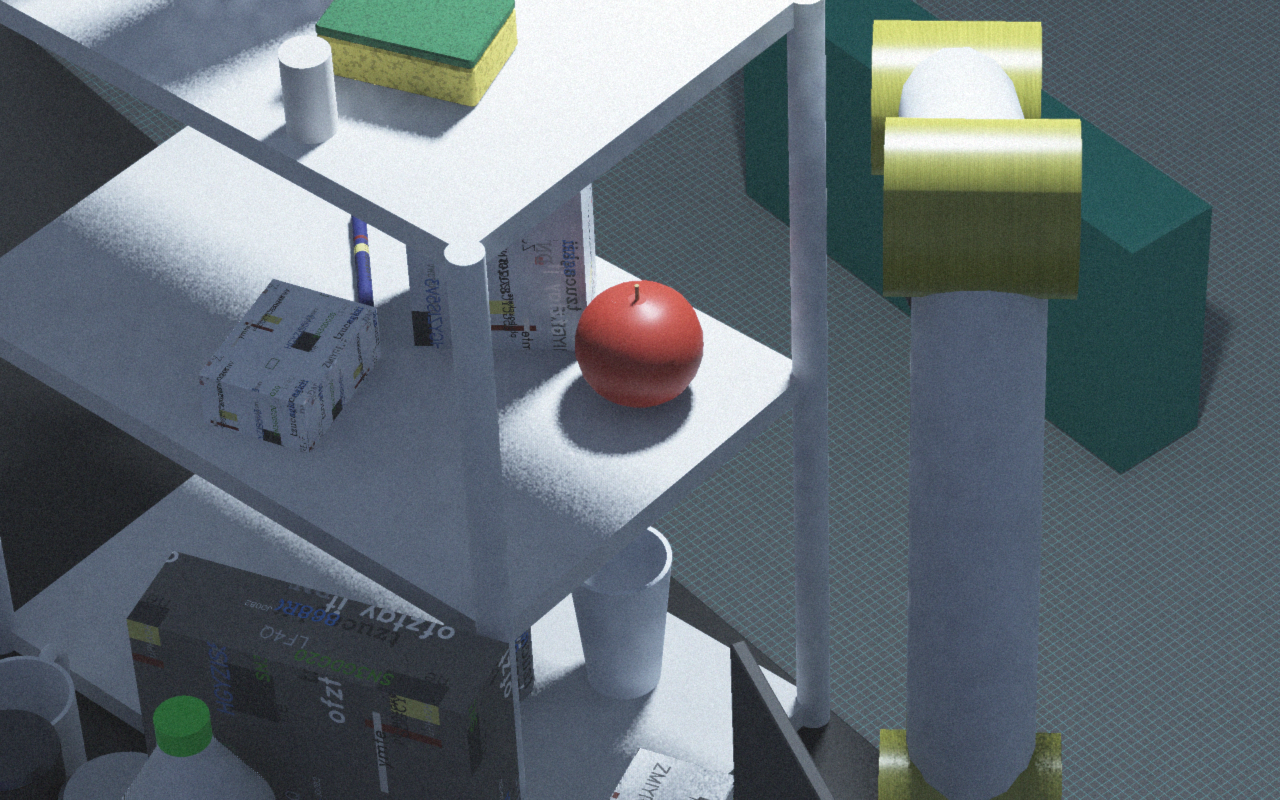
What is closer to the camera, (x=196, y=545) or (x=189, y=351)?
(x=189, y=351)

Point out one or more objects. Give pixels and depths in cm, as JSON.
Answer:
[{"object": "cylinder", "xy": [308, 89], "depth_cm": 228.8}, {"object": "sponge", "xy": [422, 44], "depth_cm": 232.0}]

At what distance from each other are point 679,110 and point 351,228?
39.6cm

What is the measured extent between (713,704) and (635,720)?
0.164ft

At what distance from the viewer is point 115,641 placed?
282.0cm

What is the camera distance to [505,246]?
2.271 meters

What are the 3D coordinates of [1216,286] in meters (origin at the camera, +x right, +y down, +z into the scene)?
(0.570, -0.112, 4.393)

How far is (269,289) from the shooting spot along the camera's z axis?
2.588 meters

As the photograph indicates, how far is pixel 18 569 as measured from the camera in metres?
2.896

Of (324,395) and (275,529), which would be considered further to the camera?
(275,529)

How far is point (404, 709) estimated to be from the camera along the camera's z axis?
7.836 ft

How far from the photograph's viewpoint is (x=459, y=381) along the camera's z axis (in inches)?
90.32

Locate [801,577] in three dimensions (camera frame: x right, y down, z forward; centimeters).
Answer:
(9.8, 10.7, 268.1)

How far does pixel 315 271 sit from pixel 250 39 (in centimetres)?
30.2

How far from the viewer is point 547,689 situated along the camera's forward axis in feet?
9.106

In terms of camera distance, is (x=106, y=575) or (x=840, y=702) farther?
(x=840, y=702)

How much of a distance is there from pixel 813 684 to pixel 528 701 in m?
0.179

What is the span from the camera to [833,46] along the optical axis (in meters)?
4.255
